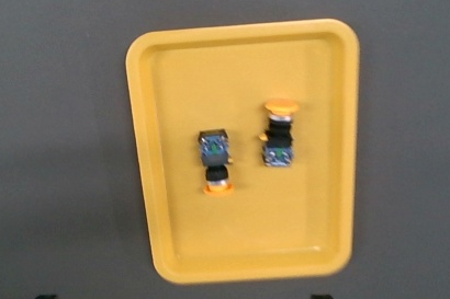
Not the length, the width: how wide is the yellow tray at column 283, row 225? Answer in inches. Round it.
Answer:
10 inches
